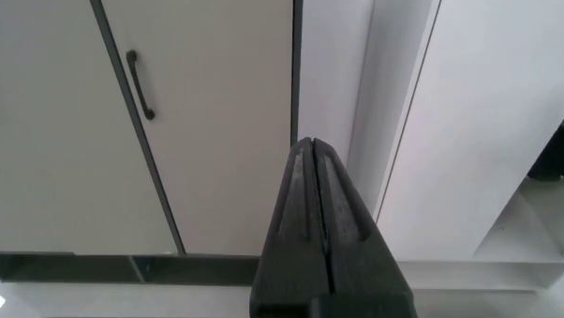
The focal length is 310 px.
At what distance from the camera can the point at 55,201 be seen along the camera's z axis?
0.65 meters

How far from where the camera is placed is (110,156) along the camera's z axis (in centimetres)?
57.9

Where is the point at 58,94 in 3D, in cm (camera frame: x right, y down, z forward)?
(-37.3, -10.8, 50.8)

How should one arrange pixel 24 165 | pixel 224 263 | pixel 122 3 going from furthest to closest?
pixel 224 263 > pixel 24 165 > pixel 122 3

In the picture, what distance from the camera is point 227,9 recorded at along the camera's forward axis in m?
0.43

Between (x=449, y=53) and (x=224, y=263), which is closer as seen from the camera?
(x=449, y=53)

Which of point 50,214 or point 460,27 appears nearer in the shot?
point 460,27

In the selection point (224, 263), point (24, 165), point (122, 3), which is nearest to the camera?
point (122, 3)

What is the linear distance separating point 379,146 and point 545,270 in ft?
2.08

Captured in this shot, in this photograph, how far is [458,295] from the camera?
815mm

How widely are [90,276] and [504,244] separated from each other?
1.10 meters

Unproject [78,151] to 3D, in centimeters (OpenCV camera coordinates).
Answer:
(-38.5, -1.4, 57.5)

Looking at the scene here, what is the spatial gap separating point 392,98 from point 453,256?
0.46 metres

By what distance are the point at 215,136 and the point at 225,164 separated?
64 millimetres

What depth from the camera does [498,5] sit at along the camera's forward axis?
410 mm

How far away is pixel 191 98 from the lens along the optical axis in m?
0.51

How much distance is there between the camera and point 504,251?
751 mm

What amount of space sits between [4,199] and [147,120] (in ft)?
1.33

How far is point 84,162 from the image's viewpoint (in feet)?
1.94

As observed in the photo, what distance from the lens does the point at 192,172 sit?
59.9cm

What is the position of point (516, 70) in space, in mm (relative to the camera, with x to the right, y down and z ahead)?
(372, -139, 466)

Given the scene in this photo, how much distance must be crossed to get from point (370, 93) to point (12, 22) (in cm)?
64.8

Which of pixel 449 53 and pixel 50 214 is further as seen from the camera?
pixel 50 214
